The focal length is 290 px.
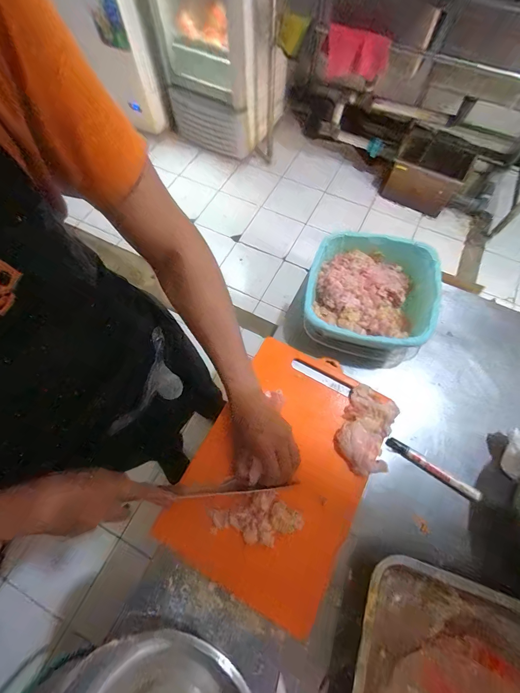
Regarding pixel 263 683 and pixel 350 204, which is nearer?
pixel 263 683

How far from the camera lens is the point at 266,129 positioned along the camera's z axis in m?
1.74

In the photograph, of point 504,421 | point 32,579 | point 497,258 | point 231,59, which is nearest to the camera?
point 504,421

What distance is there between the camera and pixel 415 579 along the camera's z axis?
39.0 cm

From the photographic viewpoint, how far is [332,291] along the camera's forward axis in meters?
0.48

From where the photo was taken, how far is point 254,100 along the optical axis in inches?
64.51

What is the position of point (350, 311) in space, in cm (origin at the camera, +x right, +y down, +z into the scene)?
(14.9, -5.8, 47.9)

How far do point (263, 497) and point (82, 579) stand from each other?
1246mm

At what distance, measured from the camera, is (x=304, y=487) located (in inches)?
18.69

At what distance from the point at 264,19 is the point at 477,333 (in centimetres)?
171.1

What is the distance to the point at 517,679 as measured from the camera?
1.172 feet

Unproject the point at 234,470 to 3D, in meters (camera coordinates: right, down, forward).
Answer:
(-0.036, 0.179, 0.420)

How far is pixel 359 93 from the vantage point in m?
1.63

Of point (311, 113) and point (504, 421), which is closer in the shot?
point (504, 421)

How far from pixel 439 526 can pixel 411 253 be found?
0.42m

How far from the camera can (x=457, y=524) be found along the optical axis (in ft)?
1.36

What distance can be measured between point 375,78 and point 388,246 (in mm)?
1559

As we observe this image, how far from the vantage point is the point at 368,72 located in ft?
4.79

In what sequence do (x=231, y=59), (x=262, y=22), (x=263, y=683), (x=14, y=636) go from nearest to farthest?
(x=263, y=683), (x=14, y=636), (x=262, y=22), (x=231, y=59)

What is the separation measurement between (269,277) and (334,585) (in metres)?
1.49

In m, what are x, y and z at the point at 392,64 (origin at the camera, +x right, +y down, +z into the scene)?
(0.606, -1.294, 1.330)

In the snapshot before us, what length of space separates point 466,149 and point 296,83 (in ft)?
3.77
